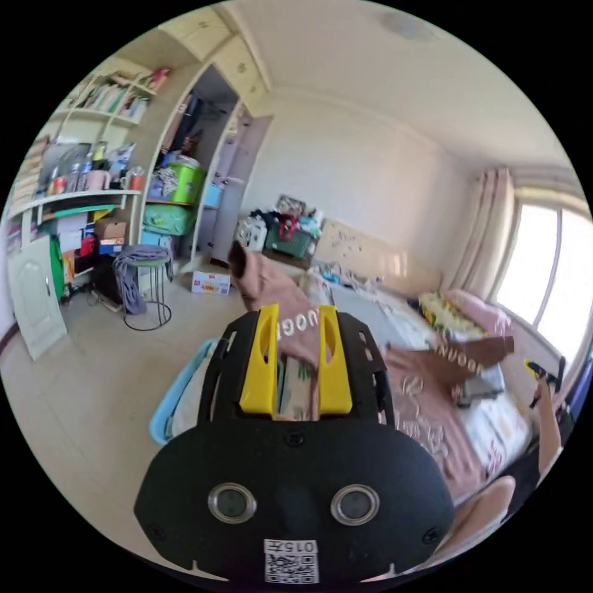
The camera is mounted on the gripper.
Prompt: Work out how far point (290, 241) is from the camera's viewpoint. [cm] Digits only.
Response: 179.5

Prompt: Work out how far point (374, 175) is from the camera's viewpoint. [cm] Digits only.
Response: 171.4

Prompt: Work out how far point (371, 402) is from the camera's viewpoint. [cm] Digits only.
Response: 6.1

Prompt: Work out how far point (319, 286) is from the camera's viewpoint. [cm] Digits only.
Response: 136.4

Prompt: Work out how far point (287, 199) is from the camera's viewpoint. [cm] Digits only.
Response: 193.6

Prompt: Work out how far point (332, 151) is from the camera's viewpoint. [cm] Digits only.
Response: 164.0

